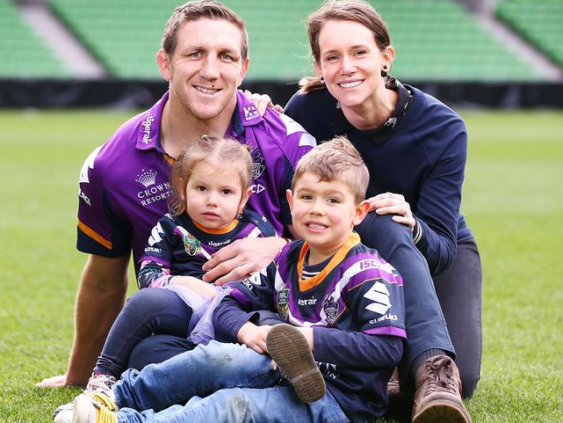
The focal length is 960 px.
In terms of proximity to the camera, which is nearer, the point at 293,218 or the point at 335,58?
the point at 293,218

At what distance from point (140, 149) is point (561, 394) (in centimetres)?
195

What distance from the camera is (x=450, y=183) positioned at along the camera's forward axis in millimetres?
3848

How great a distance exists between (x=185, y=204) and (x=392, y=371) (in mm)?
1015

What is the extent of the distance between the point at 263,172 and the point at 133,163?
1.70 ft

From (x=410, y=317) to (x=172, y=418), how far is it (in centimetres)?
88

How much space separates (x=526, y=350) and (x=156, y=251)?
2104 millimetres

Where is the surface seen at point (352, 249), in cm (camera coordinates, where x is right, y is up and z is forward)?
(24, -13, 321)

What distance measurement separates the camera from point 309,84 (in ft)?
13.9

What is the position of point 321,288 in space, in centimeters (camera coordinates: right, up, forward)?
(13, -25, 318)

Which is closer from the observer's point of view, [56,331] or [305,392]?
[305,392]

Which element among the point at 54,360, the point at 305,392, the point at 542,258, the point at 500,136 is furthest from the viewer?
the point at 500,136

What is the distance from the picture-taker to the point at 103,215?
3.86 m

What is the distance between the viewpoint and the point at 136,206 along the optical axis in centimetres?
378

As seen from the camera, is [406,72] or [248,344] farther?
[406,72]

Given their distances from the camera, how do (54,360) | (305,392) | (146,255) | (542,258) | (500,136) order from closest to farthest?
(305,392) < (146,255) < (54,360) < (542,258) < (500,136)

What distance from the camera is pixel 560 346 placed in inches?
188

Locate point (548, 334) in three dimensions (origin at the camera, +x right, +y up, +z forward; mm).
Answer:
(1409, -649, 5046)

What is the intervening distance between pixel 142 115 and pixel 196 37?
42cm

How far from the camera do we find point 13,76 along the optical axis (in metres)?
21.7

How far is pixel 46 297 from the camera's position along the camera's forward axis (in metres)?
5.82

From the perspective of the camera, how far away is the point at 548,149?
1489 cm

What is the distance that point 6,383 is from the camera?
4007 millimetres
